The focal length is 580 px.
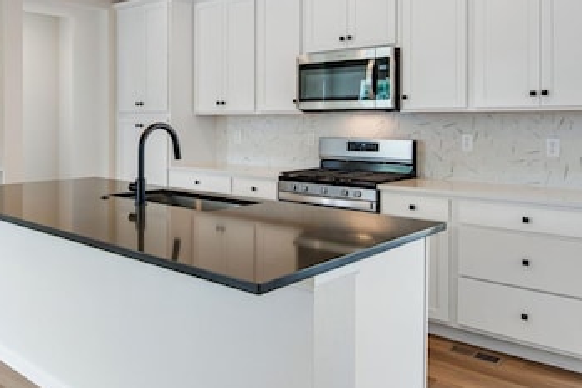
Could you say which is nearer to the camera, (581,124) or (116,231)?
(116,231)

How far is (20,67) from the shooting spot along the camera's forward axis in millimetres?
4525

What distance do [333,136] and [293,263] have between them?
3119 millimetres

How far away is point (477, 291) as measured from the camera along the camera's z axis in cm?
340

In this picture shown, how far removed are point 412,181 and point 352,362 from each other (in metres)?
2.18

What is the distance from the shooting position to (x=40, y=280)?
104 inches

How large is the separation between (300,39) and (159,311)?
2.75 meters

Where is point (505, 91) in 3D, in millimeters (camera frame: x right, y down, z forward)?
(1210, -599, 3458)

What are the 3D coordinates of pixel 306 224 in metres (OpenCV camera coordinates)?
(0.05, 0.10, 2.04)

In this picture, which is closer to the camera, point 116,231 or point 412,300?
point 116,231

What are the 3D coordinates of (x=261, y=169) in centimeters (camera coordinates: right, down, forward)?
(-25, -20, 474)

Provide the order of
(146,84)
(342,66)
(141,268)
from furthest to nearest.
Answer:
(146,84) > (342,66) > (141,268)

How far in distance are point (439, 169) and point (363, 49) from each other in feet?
3.15

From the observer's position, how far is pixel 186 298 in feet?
6.57

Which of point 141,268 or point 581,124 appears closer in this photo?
point 141,268

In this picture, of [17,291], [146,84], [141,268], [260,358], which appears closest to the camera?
[260,358]

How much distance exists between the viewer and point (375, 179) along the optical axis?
380 cm

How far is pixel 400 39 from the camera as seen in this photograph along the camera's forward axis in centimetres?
379

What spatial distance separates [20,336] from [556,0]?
3295mm

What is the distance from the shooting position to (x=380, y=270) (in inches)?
78.6

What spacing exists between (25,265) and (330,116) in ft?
8.57

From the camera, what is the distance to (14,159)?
15.0ft

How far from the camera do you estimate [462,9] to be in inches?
139
